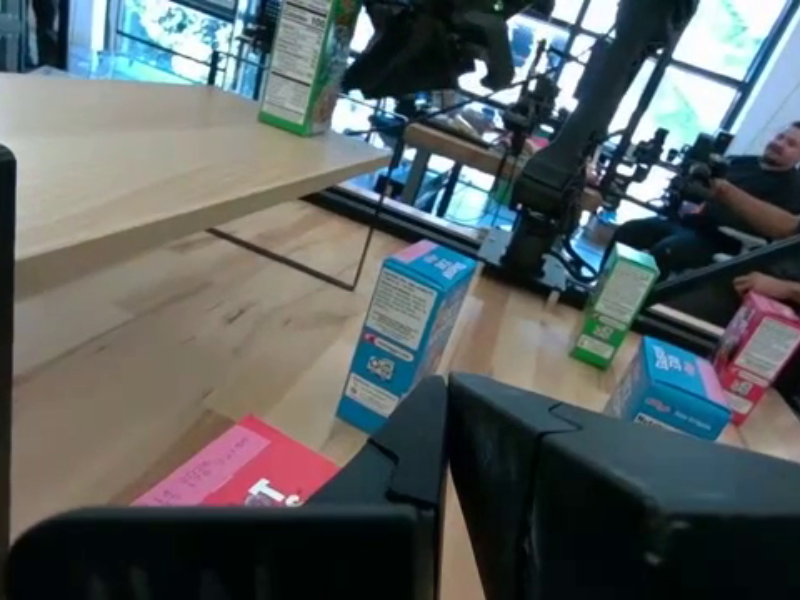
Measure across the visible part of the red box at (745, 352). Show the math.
Real size: about 6.5 cm
Edges: (722, 335), (775, 375)
Size in pixels = sqrt((775 - 722)^2 + (375 - 335)^2) = 66 px
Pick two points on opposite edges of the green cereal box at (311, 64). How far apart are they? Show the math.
Real size: about 6.2 cm
Edges: (272, 56), (344, 71)
Size in pixels = sqrt((344 - 272)^2 + (71 - 56)^2) = 74 px
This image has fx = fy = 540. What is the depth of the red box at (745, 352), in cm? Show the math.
Distance from the camera = focal length * real size / size in pixels = 540 * 6.5 / 66 = 53.2 cm
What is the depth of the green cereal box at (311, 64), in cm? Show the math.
Distance from the camera = focal length * real size / size in pixels = 540 * 6.2 / 74 = 45.2 cm
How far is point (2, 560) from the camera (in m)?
0.19
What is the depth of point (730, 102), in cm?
351.0
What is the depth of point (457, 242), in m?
0.79
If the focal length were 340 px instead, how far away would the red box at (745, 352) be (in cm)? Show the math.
Distance from the camera = focal length * real size / size in pixels = 340 * 6.5 / 66 = 33.5 cm
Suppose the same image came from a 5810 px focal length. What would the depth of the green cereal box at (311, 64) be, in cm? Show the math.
Distance from the camera = focal length * real size / size in pixels = 5810 * 6.2 / 74 = 486.8 cm
